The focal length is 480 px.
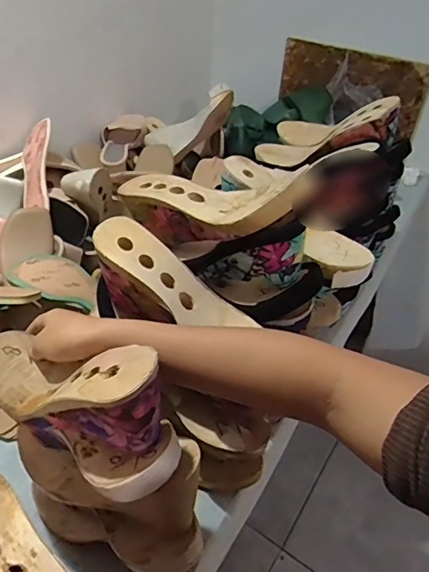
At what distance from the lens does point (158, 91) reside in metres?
1.385

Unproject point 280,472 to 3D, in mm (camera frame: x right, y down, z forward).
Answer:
(171, 486, 1308)

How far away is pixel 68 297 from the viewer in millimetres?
718

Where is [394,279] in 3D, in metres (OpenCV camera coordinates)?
(0.491, -0.021, 1.346)

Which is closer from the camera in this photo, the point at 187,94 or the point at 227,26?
the point at 227,26

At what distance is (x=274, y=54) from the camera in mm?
1257

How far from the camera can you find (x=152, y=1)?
1.254 meters

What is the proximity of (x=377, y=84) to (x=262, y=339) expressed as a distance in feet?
3.308

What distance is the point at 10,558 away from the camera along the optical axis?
377 millimetres

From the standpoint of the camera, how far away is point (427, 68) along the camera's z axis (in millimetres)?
1090

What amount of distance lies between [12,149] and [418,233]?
100.4 centimetres

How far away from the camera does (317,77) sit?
1249 mm

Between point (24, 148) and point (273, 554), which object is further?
point (273, 554)

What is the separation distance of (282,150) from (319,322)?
1.050ft

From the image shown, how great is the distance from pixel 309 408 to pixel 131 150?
0.862m

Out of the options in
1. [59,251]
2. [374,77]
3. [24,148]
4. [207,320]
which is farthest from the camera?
[374,77]

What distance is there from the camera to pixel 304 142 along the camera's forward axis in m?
0.877

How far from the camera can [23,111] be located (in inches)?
35.48

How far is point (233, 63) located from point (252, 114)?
199 mm

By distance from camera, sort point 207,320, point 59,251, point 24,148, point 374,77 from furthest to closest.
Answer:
point 374,77 > point 24,148 > point 59,251 > point 207,320

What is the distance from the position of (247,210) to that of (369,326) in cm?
97.4

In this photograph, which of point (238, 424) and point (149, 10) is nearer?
point (238, 424)

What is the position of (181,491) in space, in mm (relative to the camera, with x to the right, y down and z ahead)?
(-29, 171, 415)
